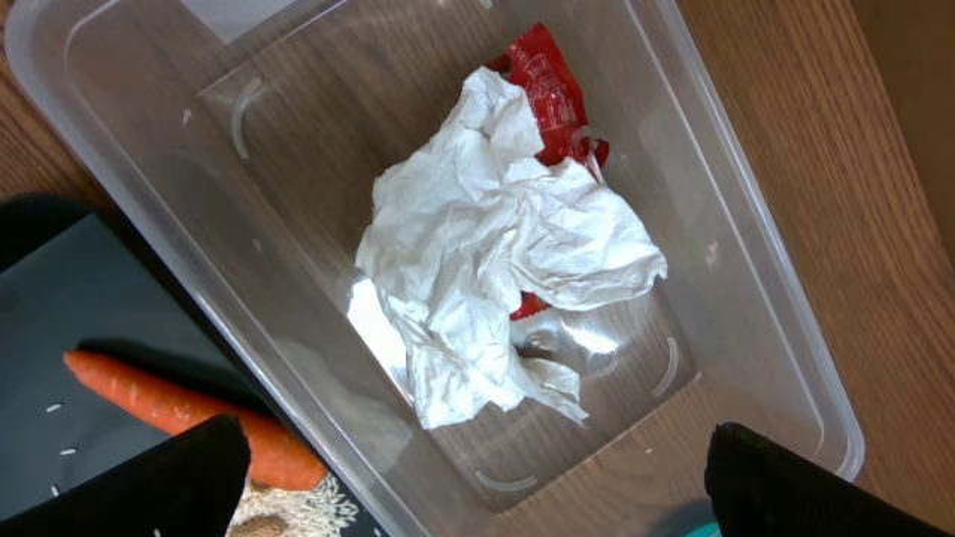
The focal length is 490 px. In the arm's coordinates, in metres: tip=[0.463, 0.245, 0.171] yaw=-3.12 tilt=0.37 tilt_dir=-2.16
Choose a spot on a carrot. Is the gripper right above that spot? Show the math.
Carrot: at (170, 407)
Spot straight below the gripper: (416, 296)
Error right in the image ≈ -0.115 m
Error up in the image ≈ -0.055 m
Image right, in the arm's axes = (cos(yaw), sin(yaw)) = (cos(-3.12), sin(-3.12)) = (-1.000, -0.022)
Image up, in the arm's axes = (-sin(yaw), cos(yaw)) = (0.022, -1.000)
Move = error right × image right + error up × image up = -0.115 × (-1.000, -0.022) + (-0.055) × (0.022, -1.000) = (0.114, 0.058) m
New position = tip + move = (0.463, 0.245) + (0.114, 0.058) = (0.577, 0.303) m
Distance to move = √(0.114² + 0.058²) = 0.128 m
Lined up (within 0.02 m)? 0.128 ≥ 0.02, so no
